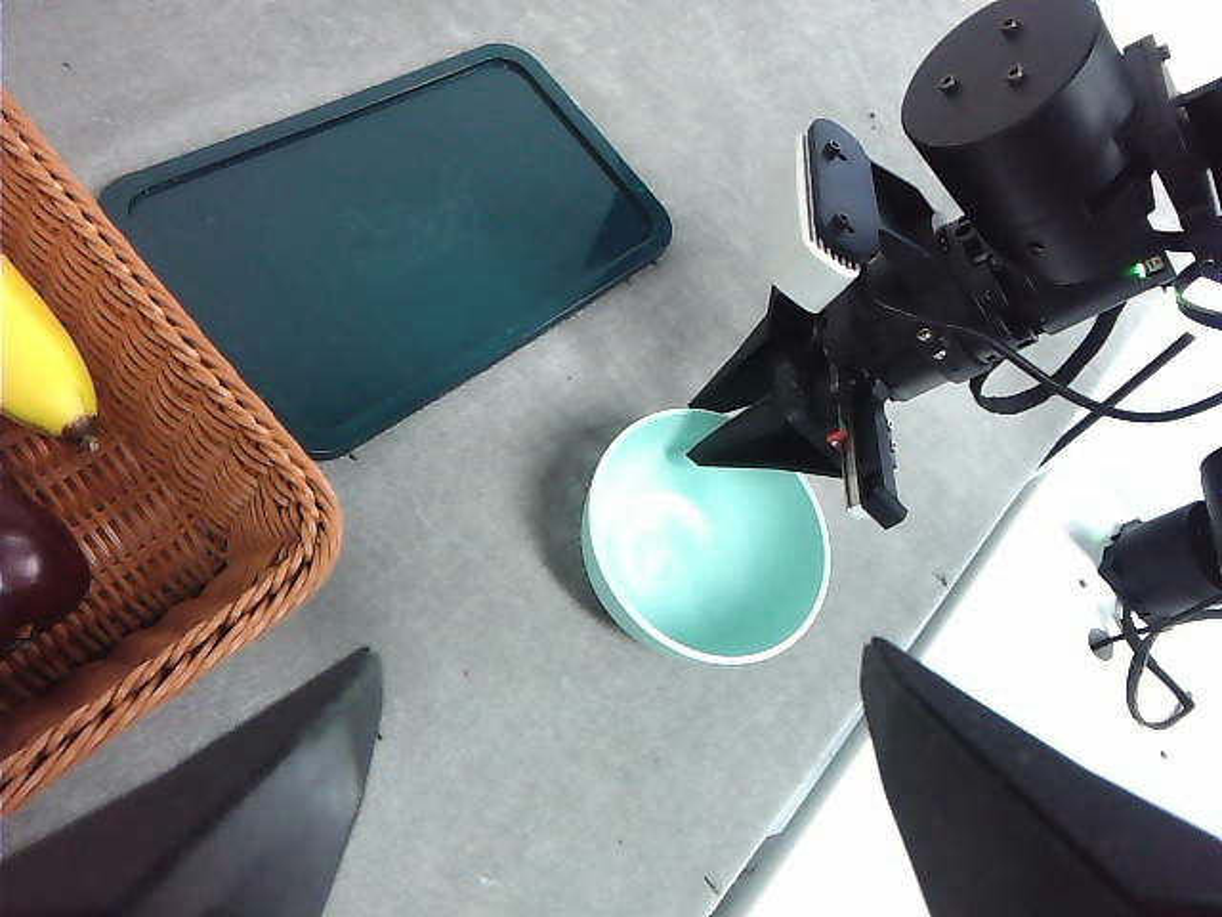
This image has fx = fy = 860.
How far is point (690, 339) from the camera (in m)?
0.500
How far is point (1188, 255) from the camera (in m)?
0.290
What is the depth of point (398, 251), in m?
0.446
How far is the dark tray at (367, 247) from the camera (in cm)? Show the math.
Physical span ≈ 16.8 cm
Edges: (320, 108), (485, 367)
Span in the image = sqrt((485 - 320)^2 + (367 - 108)^2) = 307 px
Distance = focal length * physical span / span in the image = 860 * 16.8 / 307 = 47.1 cm
